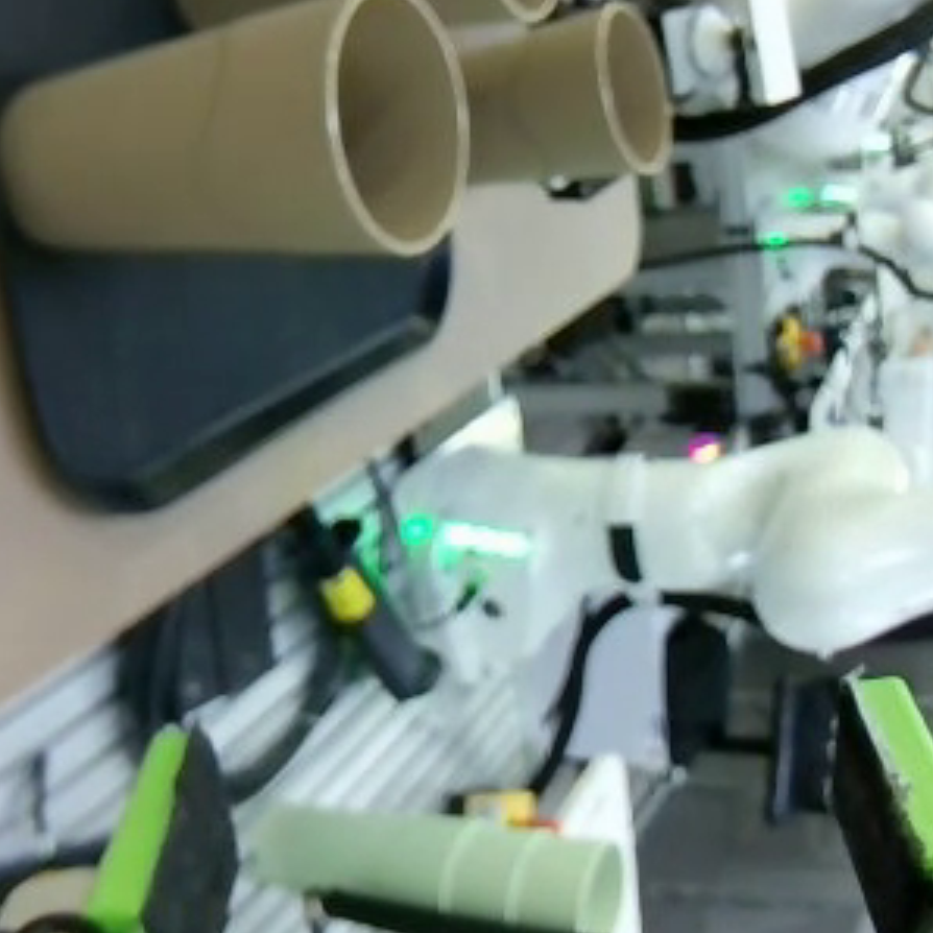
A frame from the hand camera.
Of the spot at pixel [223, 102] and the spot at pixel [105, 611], the spot at pixel [105, 611] is lower.
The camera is 336mm above the tabletop.
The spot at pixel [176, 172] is 98mm above the tabletop.
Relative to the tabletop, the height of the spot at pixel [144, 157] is 85mm.
